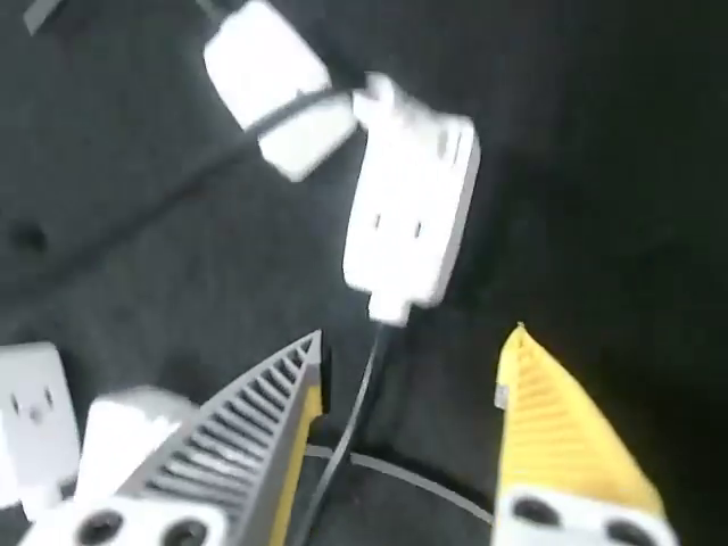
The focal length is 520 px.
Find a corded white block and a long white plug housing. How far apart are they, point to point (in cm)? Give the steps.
Corded white block: pixel (130, 421), depth ≈ 15.5 cm
Long white plug housing: pixel (421, 164), depth ≈ 13.7 cm
Gap in the image plane ≈ 11.2 cm
Depth gap = 15.5 − 13.7 = 1.8 cm
Straight-line distance = √(gap in the image plane² + depth gap²) = √(11.2² + 1.8²) = 11.3 cm
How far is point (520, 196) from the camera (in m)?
0.152
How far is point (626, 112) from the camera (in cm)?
14.5
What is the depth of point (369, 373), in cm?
15.9
